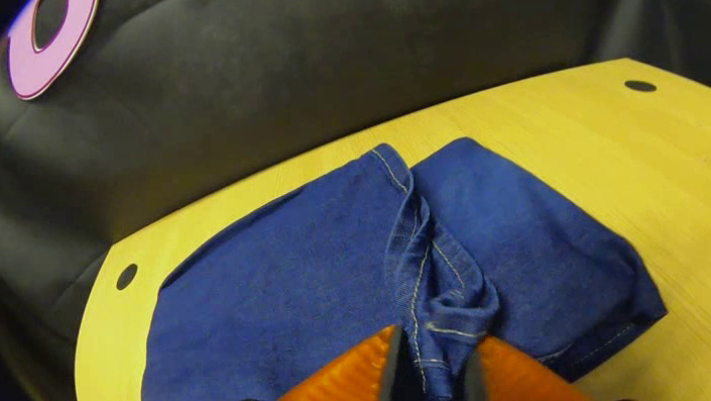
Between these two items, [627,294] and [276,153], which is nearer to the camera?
[627,294]

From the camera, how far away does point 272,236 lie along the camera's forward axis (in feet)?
0.747

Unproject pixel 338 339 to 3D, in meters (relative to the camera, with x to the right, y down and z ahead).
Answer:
(-0.012, 0.078, 0.149)

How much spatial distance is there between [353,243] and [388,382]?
0.367ft

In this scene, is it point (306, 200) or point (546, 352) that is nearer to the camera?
point (546, 352)

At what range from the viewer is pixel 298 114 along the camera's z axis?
1.406 feet

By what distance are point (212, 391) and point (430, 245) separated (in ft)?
0.530

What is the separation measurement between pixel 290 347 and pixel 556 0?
1.835 feet

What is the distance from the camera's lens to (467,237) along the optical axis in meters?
0.168

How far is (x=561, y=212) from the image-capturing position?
0.155 m

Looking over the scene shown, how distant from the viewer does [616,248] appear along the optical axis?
12.3cm

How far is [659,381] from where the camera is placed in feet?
0.264

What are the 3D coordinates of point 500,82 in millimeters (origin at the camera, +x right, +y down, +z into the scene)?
(208, -205, 418)

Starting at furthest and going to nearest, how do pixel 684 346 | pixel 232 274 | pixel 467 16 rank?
1. pixel 467 16
2. pixel 232 274
3. pixel 684 346

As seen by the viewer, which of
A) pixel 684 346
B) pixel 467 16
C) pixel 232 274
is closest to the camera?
pixel 684 346

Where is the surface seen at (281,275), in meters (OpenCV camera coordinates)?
(-0.049, 0.053, 0.199)

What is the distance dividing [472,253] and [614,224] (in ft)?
0.386

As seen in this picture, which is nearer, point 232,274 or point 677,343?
point 677,343

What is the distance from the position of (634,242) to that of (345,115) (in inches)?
15.15

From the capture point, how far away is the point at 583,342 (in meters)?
0.103

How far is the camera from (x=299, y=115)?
0.430 metres

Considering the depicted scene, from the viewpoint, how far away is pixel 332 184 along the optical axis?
24.2 cm

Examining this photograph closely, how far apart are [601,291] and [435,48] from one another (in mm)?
388
